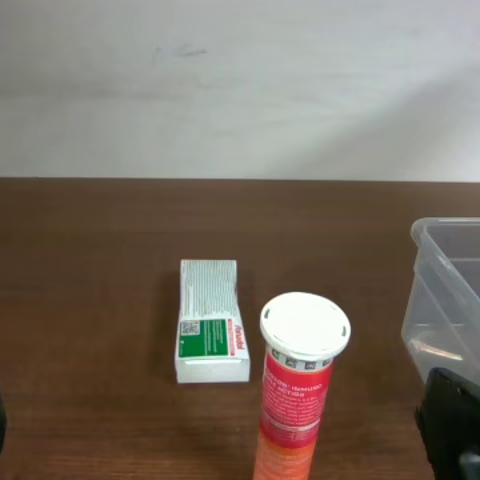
What's the green-and-white box's width?
(A) 3 inches (B) 2 inches (C) 5 inches (D) 9 inches
(B) 2 inches

width check, the white cap vs 0.6 inches: is it wider
(A) No (B) Yes
(B) Yes

Please tell me whether the green-and-white box or the white cap is farther from the camera.
(A) the green-and-white box (B) the white cap
(A) the green-and-white box

How far do you reckon the green-and-white box at pixel column 212, row 358 is from the white cap at pixel column 304, row 324?
(A) 9 inches (B) 6 inches
(B) 6 inches

